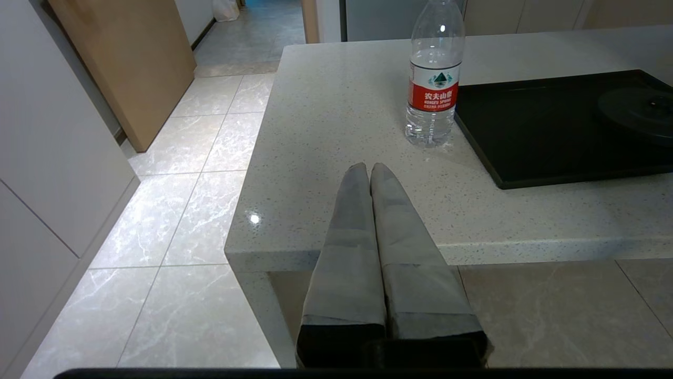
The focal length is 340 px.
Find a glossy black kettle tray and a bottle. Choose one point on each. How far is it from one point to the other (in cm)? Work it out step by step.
Glossy black kettle tray: pixel (540, 140), depth ≈ 49.6 cm
Bottle: pixel (438, 37), depth ≈ 40.1 cm
Difference in the image plane ≈ 20.7 cm
Depth difference = 49.6 − 40.1 = 9.5 cm
Total distance = √(difference in the image plane² + depth difference²) = √(20.7² + 9.5²) = 22.8 cm
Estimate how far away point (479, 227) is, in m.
0.39
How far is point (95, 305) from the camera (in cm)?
136.3
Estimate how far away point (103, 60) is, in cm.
179.7
